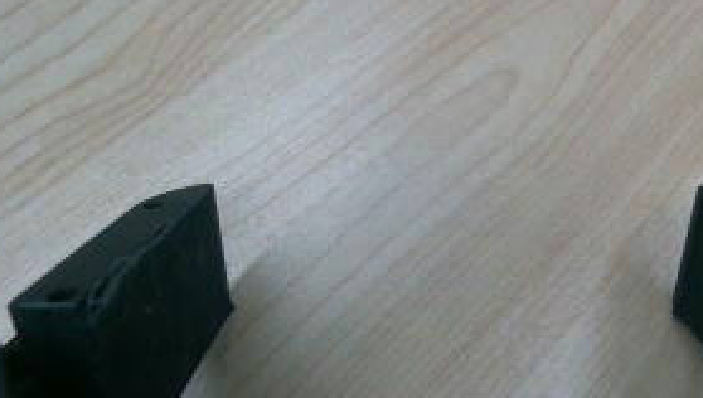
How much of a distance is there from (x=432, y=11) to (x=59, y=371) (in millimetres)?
107

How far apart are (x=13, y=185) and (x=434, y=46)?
9.2cm

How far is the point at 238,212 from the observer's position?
4.38 inches

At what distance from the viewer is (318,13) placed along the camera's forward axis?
0.132 m

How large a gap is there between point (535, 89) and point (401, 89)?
0.029 m

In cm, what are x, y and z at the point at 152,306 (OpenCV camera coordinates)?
(-2.3, 1.3, 6.6)

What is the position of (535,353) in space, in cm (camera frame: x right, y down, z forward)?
(3.3, 2.8, 9.3)

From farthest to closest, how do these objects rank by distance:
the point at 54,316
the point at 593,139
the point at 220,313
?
the point at 593,139 > the point at 220,313 > the point at 54,316

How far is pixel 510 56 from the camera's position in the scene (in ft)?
0.401

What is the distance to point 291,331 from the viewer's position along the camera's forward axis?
0.326ft

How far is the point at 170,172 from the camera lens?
11.7 centimetres

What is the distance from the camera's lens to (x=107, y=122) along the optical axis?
124 millimetres

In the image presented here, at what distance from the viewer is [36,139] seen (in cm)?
12.3

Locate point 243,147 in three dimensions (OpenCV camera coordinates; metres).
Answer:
(-0.022, -0.010, 0.118)

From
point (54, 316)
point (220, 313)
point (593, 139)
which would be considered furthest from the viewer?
point (593, 139)

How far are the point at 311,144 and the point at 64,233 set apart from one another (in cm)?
5.1

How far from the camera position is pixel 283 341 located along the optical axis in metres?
0.099

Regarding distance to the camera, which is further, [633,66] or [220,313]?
[633,66]

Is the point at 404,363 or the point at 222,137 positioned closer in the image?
the point at 404,363

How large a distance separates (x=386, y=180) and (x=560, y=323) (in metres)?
0.044

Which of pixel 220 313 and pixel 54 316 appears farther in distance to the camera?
pixel 220 313

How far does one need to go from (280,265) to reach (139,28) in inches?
2.70

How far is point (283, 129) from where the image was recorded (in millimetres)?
119
